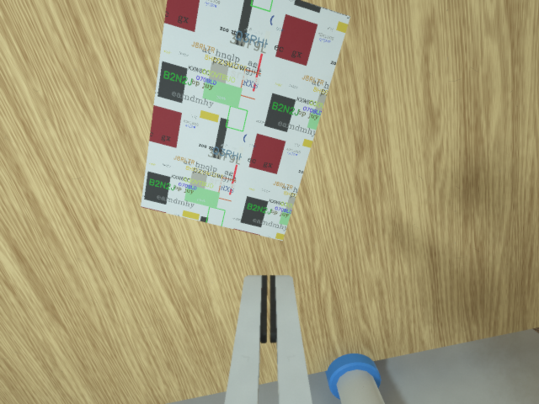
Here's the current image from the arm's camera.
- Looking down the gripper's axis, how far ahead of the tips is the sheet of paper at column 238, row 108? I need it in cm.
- Approx. 26.0 cm.
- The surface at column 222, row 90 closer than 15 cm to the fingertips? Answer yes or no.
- No.
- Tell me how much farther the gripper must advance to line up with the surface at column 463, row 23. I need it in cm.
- Approx. 28.8 cm.
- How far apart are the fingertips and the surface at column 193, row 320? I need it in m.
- Approx. 0.363 m.
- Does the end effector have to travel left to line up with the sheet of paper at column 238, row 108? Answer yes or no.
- Yes.
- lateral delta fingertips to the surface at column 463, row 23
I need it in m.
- 0.234 m right.
